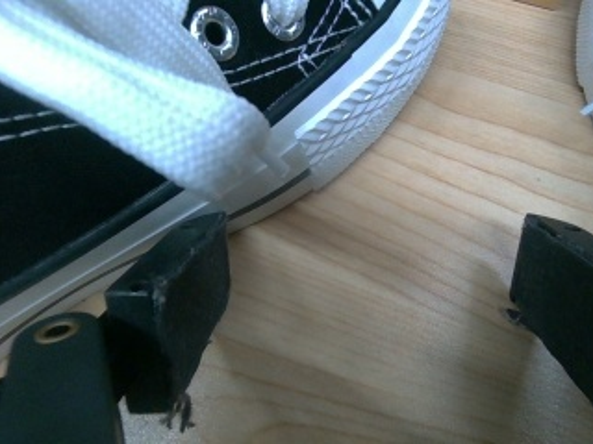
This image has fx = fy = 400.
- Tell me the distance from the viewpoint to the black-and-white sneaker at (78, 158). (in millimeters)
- 76 millimeters.
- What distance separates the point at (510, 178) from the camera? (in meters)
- 0.12 meters.
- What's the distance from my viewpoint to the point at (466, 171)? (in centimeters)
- 12 centimeters.
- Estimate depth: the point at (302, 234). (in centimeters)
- 11 centimeters.
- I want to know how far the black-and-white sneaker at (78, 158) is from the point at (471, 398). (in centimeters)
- 10 centimeters.
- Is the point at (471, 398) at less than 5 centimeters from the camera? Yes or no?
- No.
